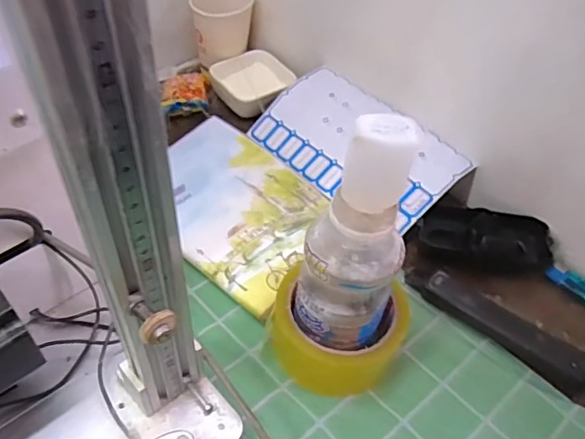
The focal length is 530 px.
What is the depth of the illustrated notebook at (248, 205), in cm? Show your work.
Edges: (169, 149), (302, 255)
Real size ≈ 15.8 cm
Size in the image = sqrt((302 - 169)^2 + (255 - 149)^2) = 170 px
Depth = focal length * real size / size in the image = 530 * 15.8 / 170 = 49.3 cm
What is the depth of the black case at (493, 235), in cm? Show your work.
Edges: (418, 230), (553, 253)
Real size ≈ 12.2 cm
Size in the image = sqrt((553 - 418)^2 + (253 - 230)^2) = 137 px
Depth = focal length * real size / size in the image = 530 * 12.2 / 137 = 47.2 cm
